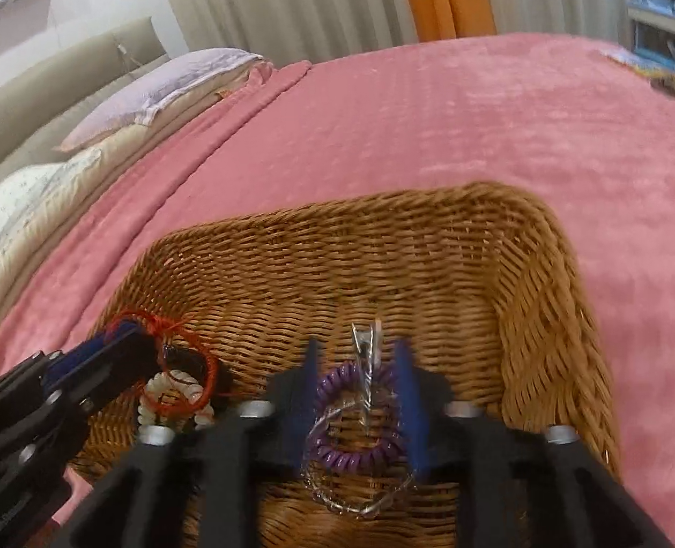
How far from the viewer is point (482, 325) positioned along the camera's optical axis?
162mm

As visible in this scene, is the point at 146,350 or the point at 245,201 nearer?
the point at 146,350

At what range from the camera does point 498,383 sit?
139 millimetres

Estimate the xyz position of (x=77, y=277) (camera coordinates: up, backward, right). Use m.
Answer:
(-0.007, -0.387, -0.397)

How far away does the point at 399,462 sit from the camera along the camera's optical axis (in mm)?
121

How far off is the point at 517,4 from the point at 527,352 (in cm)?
187.8

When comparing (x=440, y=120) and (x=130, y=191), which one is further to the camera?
(x=130, y=191)

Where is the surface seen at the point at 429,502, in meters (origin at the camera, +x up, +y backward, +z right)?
(-0.096, -0.110, 0.037)

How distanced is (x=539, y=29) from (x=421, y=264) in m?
1.855

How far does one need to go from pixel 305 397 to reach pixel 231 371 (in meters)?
0.115

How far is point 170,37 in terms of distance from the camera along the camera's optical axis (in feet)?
4.773

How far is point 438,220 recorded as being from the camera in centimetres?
17.0

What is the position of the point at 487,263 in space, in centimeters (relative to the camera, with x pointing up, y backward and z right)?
(0.6, -16.7, 8.1)

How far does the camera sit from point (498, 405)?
13.1cm

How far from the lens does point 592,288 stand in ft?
0.511

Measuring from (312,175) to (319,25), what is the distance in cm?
163.0

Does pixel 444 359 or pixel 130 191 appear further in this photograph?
pixel 130 191

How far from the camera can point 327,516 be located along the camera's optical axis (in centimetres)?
11.7

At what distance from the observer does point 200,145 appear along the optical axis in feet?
2.019

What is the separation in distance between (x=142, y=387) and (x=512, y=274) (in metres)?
0.197

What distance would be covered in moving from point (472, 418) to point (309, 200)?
279 mm

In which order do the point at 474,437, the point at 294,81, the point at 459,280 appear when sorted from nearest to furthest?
1. the point at 474,437
2. the point at 459,280
3. the point at 294,81

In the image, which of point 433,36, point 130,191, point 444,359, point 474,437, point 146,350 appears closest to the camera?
point 474,437
